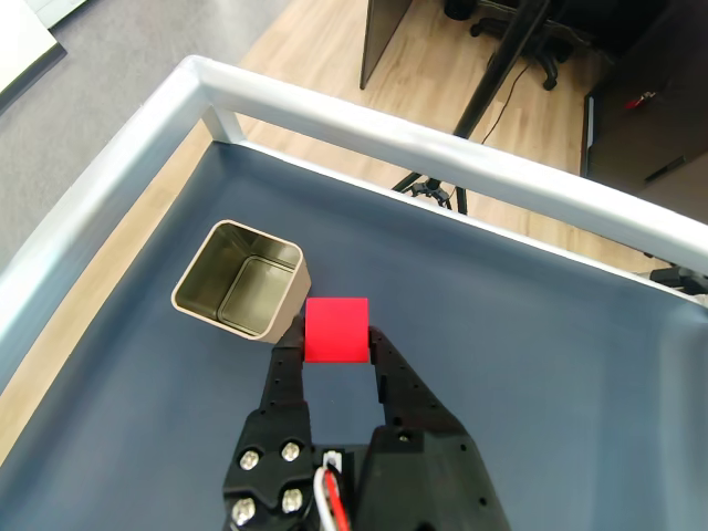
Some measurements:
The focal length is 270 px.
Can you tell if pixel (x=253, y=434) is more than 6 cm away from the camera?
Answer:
Yes
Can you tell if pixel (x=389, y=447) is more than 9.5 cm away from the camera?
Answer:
No
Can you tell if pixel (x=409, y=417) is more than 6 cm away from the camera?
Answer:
Yes
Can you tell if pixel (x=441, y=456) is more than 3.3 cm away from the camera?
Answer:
Yes
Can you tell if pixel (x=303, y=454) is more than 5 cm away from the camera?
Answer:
Yes
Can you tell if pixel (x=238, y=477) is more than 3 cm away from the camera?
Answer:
Yes
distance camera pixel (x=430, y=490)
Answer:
Approx. 6.5 cm
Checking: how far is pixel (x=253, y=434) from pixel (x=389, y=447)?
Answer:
Approx. 3.9 cm
